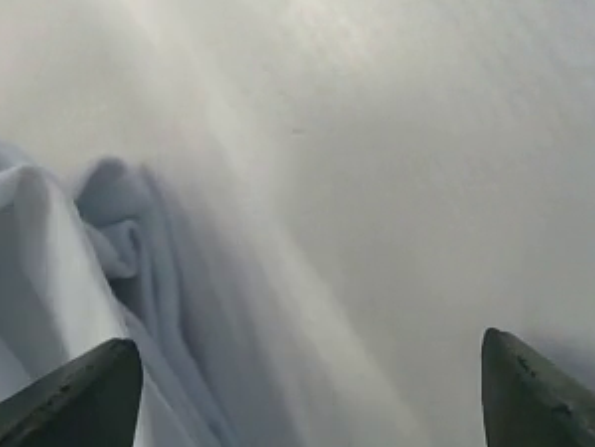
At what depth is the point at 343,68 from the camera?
0.550 feet

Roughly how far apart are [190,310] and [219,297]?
0.037 ft

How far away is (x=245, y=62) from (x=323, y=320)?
6.2cm

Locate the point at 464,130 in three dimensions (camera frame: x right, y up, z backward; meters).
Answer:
(0.033, 0.018, -0.154)

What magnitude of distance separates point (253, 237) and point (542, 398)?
0.314 ft

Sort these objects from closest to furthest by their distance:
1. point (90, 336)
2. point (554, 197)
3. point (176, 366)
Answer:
point (554, 197), point (90, 336), point (176, 366)

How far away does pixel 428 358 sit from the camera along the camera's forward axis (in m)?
0.166

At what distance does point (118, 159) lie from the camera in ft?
0.688

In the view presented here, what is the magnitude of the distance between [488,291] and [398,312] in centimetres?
2.1

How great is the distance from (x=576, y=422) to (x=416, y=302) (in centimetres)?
7.1

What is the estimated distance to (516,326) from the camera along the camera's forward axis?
0.153m

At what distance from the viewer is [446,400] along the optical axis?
0.540 ft

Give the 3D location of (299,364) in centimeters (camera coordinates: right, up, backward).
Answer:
(0.1, -3.3, -18.5)

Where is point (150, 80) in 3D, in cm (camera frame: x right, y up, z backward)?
(-3.7, 3.6, -20.0)

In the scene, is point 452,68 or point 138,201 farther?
point 138,201

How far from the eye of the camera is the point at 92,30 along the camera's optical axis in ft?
0.685

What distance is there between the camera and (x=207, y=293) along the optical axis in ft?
0.652

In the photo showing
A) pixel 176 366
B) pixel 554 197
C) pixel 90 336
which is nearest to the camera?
pixel 554 197

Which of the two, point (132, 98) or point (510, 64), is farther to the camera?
point (132, 98)

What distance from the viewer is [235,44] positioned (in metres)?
0.183

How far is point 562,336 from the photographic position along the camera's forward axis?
14.8 centimetres
